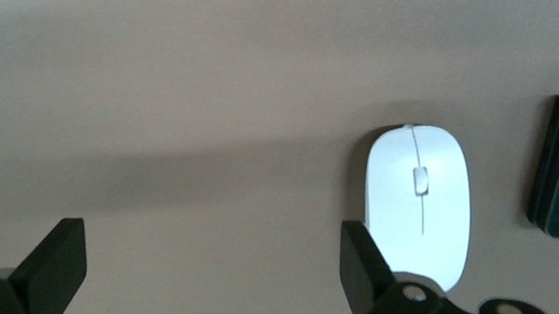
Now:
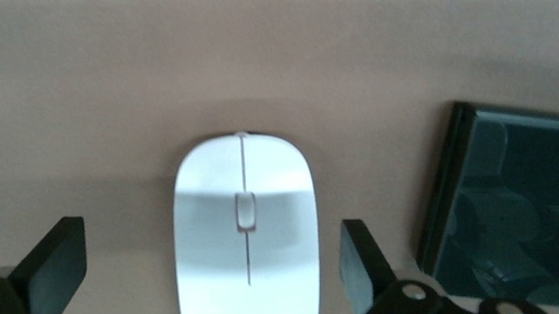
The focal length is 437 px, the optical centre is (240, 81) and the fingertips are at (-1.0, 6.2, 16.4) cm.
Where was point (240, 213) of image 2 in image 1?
[417, 182]
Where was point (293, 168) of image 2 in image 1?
[451, 149]
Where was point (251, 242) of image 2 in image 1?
[425, 203]
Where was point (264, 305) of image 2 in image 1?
[432, 249]
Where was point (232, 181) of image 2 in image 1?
[410, 159]
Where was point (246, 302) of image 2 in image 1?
[421, 246]
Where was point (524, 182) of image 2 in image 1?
out of view
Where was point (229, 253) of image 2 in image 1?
[409, 211]
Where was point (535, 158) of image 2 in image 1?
out of view
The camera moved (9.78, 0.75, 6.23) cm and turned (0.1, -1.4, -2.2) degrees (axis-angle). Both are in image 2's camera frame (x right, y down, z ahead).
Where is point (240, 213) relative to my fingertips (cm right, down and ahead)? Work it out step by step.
Match in image 1: (417, 182)
Lens distortion: small
With the camera's turn undone = (417, 182) rotated by (-0.1, 1.4, 2.2) degrees = (426, 191)
Parallax in x = 426 − 240 = 186 px
Pixels from centre = 426 − 240 = 186 px
Depth = (focal length × move right − pixels from centre × move ahead) ÷ parallax = (437 × 9.78 − 186 × 6.23) ÷ 186 = (4273.86 − 1158.78) ÷ 186 = 3115.08 ÷ 186 = 16.7 cm
Right of the camera = (x − centre x) × depth ÷ focal length = (240 − 240) × 16.7 ÷ 437 = 0.0 cm
Down from the camera = (y − centre y) × depth ÷ focal length = (213 − 81) × 16.7 ÷ 437 = 5.0 cm
From the fingertips = (right, down, depth) − fingertips = (0.0, 5.0, 16.7) − (-1.0, 6.2, 16.4) = (1.0, -1.2, 0.3) cm
Between the fingers? maybe
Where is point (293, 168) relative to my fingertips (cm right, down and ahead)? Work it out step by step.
Match in image 1: (451, 149)
Lens distortion: small
With the camera's turn undone = (451, 149) rotated by (-0.1, 1.4, 2.2) degrees = (462, 159)
Parallax in x = 462 − 293 = 169 px
Pixels from centre = 462 − 240 = 222 px
Depth = (focal length × move right − pixels from centre × move ahead) ÷ parallax = (437 × 9.78 − 222 × 6.23) ÷ 169 = (4273.86 − 1383.06) ÷ 169 = 2890.8 ÷ 169 = 17.1 cm
Right of the camera = (x − centre x) × depth ÷ focal length = (293 − 240) × 17.1 ÷ 437 = 2.1 cm
Down from the camera = (y − centre y) × depth ÷ focal length = (168 − 81) × 17.1 ÷ 437 = 3.4 cm
From the fingertips = (right, down, depth) − fingertips = (2.1, 3.4, 17.1) − (-1.0, 6.2, 16.4) = (3.1, -2.8, 0.7) cm
Between the fingers? no
